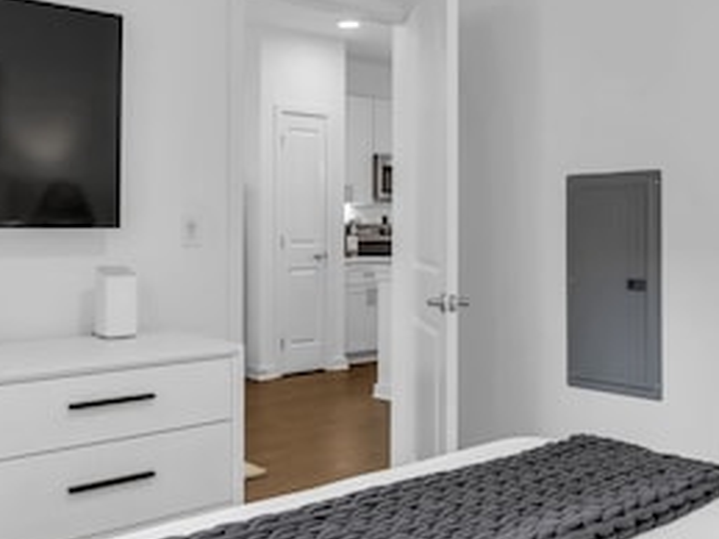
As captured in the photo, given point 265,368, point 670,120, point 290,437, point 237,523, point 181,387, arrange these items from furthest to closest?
1. point 265,368
2. point 290,437
3. point 670,120
4. point 181,387
5. point 237,523

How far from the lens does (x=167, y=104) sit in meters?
3.06

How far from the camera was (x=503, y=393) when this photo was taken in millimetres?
3715

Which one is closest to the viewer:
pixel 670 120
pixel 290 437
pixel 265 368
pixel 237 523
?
pixel 237 523

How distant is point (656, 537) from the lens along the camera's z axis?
4.77 feet

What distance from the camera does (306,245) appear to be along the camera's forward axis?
674 centimetres

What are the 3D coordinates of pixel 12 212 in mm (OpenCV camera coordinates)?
(-1034, -173, 2636)

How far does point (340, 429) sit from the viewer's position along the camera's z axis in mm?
4931

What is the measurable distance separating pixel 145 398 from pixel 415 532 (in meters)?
1.29

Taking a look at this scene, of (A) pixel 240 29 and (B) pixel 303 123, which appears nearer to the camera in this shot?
(A) pixel 240 29

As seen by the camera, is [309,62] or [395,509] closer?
[395,509]

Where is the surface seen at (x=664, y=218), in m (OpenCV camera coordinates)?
(1.07, -0.18, 3.10)

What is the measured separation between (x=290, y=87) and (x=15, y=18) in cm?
403

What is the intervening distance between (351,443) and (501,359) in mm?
1214

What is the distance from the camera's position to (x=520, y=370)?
3.64 meters

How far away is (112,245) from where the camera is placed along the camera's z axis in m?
2.94

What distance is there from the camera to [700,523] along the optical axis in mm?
1524

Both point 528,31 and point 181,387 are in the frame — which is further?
point 528,31

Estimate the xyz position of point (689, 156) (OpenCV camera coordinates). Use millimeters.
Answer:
(1130, -388, 3018)

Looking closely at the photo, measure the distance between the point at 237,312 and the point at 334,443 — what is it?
5.16 feet

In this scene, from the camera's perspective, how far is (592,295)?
334 centimetres

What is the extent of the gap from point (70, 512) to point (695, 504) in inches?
60.5

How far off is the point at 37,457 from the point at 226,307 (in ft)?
3.56
